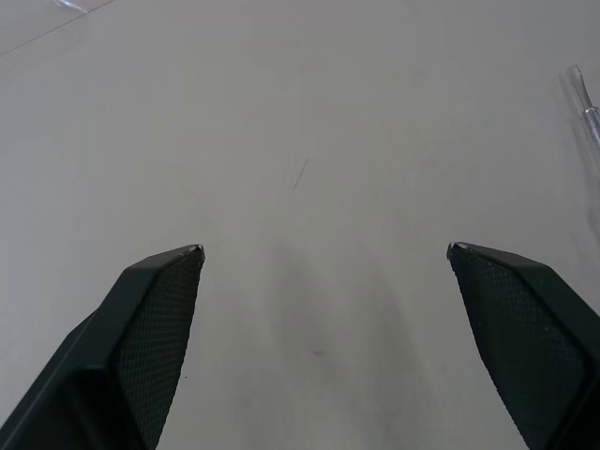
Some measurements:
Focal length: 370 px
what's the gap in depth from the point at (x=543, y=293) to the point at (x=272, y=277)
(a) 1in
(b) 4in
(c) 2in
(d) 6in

b

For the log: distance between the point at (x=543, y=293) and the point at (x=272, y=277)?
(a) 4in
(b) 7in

a

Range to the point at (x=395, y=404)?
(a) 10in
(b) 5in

b

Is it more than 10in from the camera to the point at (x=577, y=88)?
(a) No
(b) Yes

a

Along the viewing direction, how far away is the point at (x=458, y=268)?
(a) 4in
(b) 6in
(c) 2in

a

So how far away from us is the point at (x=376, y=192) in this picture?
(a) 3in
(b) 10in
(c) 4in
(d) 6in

d

